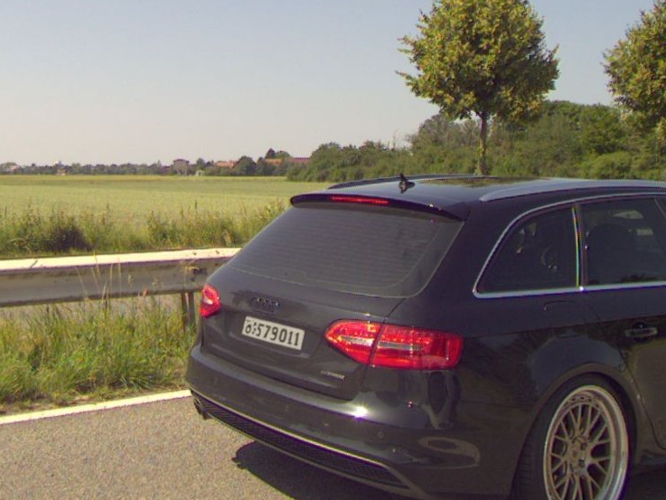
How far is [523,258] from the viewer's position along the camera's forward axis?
5.37 metres

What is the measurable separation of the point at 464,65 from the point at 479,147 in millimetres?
3266

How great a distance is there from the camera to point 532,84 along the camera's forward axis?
31.4 m

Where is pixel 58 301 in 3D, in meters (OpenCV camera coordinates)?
(-2.12, 0.41, 6.70)

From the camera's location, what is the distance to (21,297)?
232 inches

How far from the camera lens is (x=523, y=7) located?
30.1 m

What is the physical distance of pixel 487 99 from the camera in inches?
1225

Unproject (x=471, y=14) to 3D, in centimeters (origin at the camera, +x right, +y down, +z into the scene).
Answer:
(446, -748, 3032)

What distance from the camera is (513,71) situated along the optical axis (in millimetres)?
30781

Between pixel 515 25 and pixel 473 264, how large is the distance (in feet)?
90.7

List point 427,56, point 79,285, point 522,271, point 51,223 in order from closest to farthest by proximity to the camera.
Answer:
point 522,271 < point 79,285 < point 51,223 < point 427,56

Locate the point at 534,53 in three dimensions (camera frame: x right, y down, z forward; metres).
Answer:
(6.73, -6.53, 32.15)

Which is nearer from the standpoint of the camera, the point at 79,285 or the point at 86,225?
the point at 79,285

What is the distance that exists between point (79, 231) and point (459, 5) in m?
17.0

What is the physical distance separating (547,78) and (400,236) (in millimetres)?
28497

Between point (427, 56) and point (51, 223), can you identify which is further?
point (427, 56)

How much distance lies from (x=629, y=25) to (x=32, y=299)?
37.7 meters

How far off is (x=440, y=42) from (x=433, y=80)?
1256 mm

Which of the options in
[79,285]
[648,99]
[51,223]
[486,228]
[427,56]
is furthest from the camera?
[648,99]

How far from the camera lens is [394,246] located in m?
3.82

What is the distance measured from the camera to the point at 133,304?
6977 millimetres

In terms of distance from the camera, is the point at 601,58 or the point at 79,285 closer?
the point at 79,285

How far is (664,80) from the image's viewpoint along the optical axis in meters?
38.6
